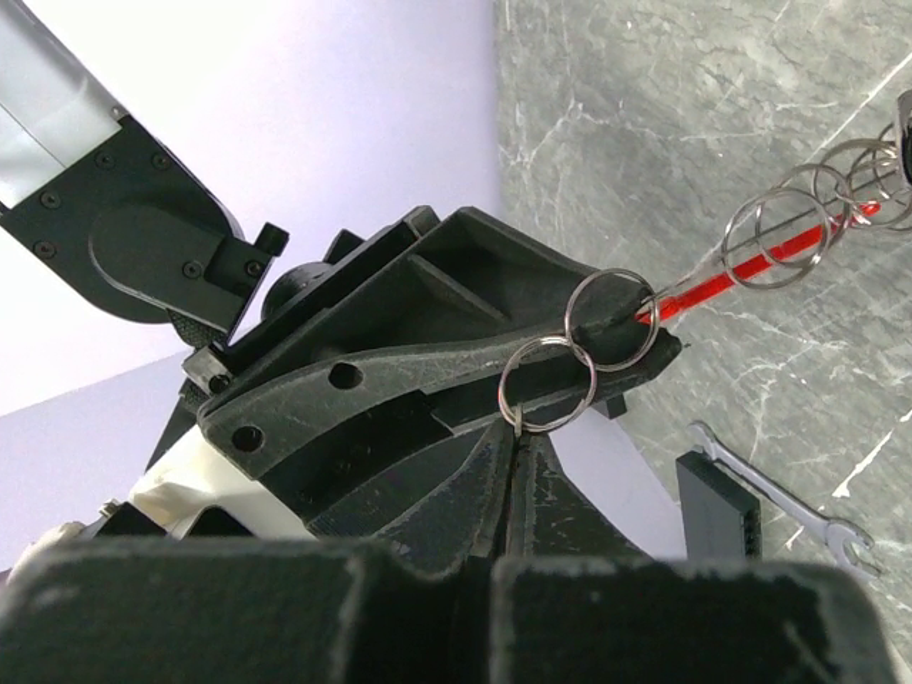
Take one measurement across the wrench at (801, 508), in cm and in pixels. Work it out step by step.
Physical size ≈ 21.3 cm
Edges: (693, 422), (881, 572)
Apparent size = √((881 − 693)² + (572 − 422)²) = 241 px
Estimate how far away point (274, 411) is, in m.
0.168
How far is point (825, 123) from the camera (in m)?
0.359
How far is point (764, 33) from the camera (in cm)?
37.3
